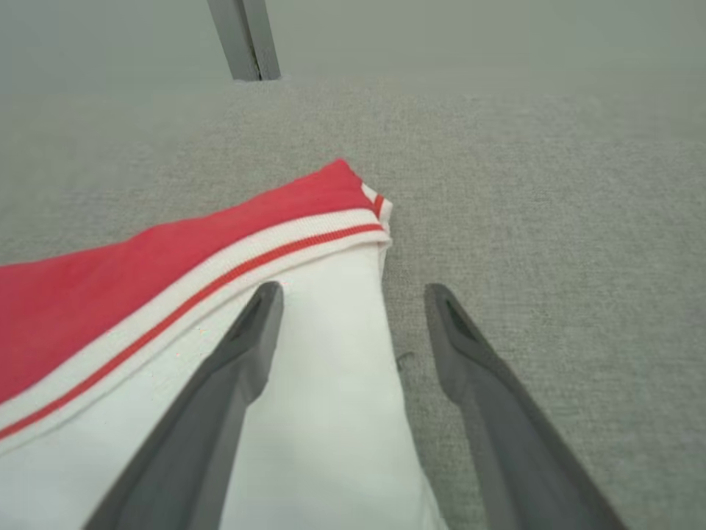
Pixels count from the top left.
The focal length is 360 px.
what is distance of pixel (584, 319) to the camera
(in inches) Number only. 5.0
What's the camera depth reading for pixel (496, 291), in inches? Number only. 5.3
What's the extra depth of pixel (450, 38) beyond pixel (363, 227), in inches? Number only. 14.3
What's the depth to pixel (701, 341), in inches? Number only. 4.8
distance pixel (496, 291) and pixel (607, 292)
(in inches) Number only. 1.6
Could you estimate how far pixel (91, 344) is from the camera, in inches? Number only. 4.6
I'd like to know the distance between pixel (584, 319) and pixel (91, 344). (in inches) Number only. 6.6
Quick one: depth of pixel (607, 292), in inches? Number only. 5.3
